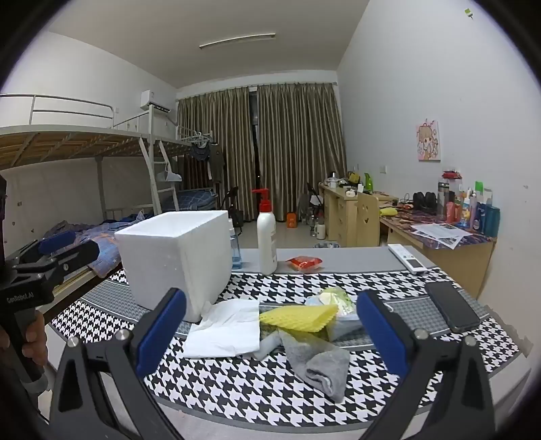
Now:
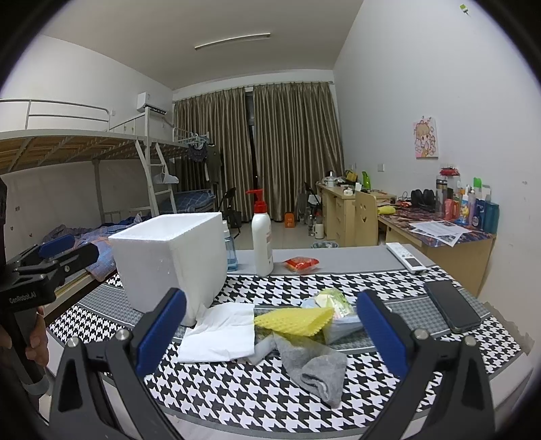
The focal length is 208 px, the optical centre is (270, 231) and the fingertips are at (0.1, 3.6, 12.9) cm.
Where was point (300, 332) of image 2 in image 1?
[305, 329]
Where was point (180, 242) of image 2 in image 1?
[188, 239]
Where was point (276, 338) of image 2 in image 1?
[281, 335]
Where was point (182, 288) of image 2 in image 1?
[184, 287]
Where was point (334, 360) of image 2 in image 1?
[337, 356]
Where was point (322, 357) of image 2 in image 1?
[326, 353]
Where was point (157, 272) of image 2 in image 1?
[164, 268]
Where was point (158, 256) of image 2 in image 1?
[165, 252]
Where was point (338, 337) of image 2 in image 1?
[341, 334]
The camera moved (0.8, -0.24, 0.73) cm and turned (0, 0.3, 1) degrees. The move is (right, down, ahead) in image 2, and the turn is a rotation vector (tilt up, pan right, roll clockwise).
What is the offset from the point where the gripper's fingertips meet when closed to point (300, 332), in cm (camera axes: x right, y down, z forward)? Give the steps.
Match in image 1: (305, 329)
Lens distortion: small
Corrected for the turn = (305, 329) rotated by (0, -0.3, -1) degrees = (306, 328)
Parallax in x = 306 - 300 = 6 px, too small to triangulate
Depth by eye ≈ 22.6 cm
Right of the camera ≈ 3.6 cm
Down from the camera ≈ 12.2 cm
Offset = (right, down, depth) - fingertips = (3.6, 12.2, 22.6) - (0.1, 3.6, 12.9) = (3.5, 8.6, 9.7) cm
Would closing now pinch that exact spot? no
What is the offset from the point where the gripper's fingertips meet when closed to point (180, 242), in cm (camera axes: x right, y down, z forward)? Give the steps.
Match in image 1: (188, 239)
Lens distortion: small
Corrected for the turn = (188, 239) rotated by (0, -0.3, -1) degrees = (187, 240)
Parallax in x = 187 - 180 = 7 px, too small to triangulate
Depth by eye ≈ 28.2 cm
Right of the camera ≈ -13.1 cm
Down from the camera ≈ 1.7 cm
Offset = (right, down, depth) - fingertips = (-13.1, 1.7, 28.2) - (0.1, 3.6, 12.9) = (-13.2, -1.9, 15.3) cm
Would closing now pinch that exact spot? no
